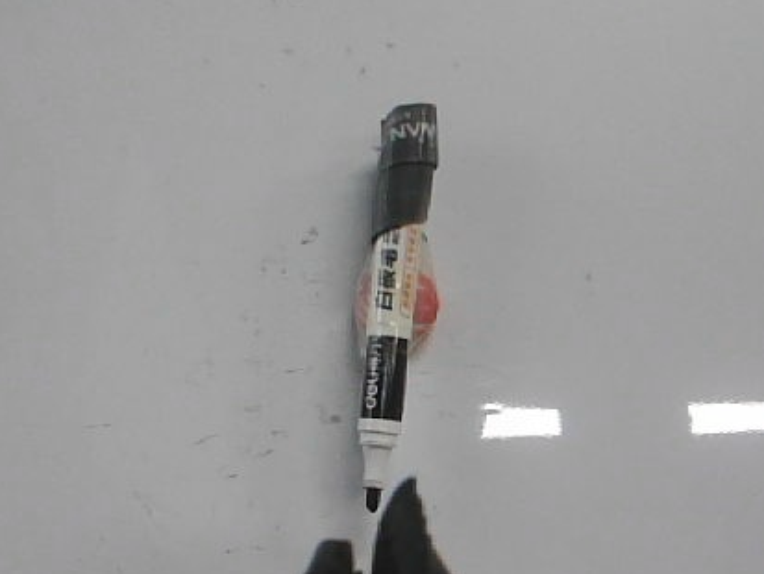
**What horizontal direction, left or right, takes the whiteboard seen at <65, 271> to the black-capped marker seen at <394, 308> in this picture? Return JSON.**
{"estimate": "right"}

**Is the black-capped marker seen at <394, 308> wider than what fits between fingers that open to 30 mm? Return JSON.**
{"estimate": false}

